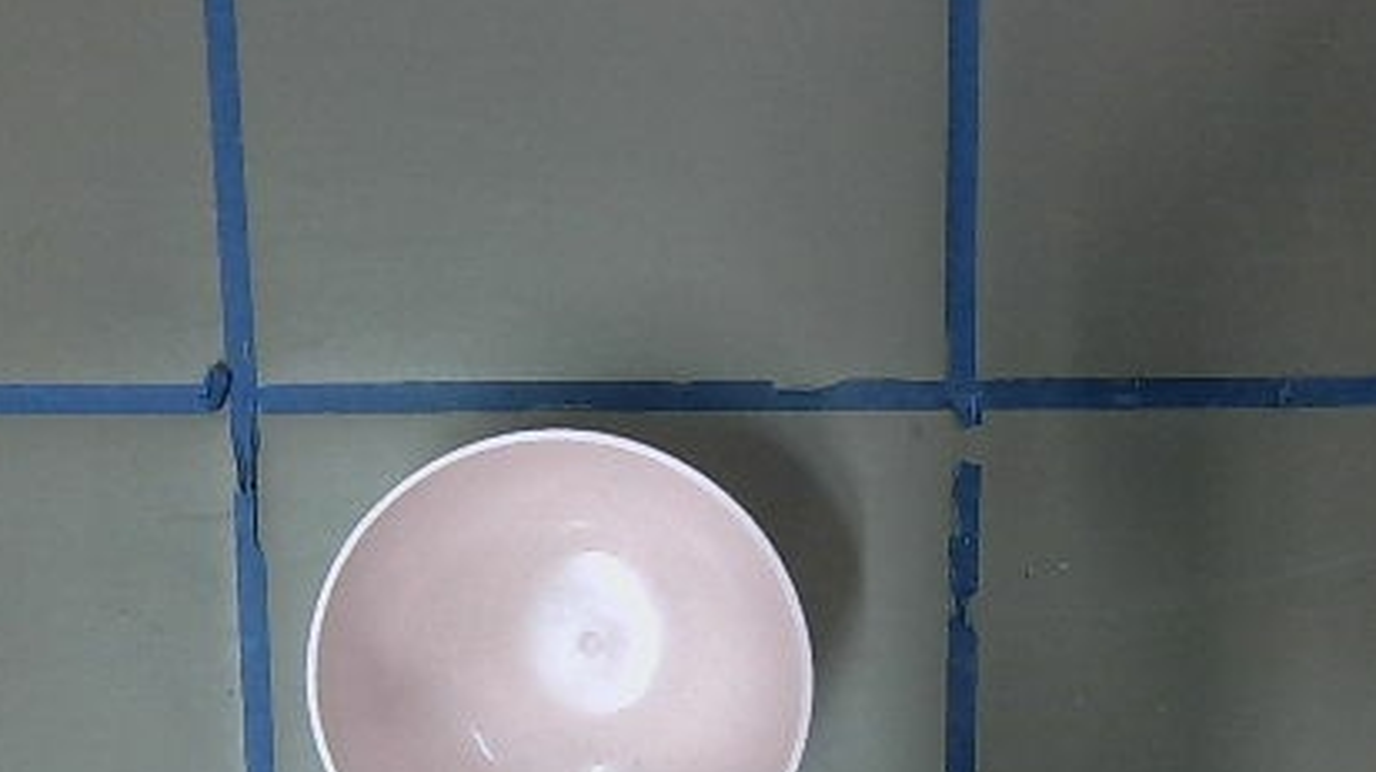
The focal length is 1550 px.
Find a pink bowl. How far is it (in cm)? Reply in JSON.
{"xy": [559, 636], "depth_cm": 51.6}
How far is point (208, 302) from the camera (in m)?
0.513
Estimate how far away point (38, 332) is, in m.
0.515
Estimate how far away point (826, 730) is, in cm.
52.8
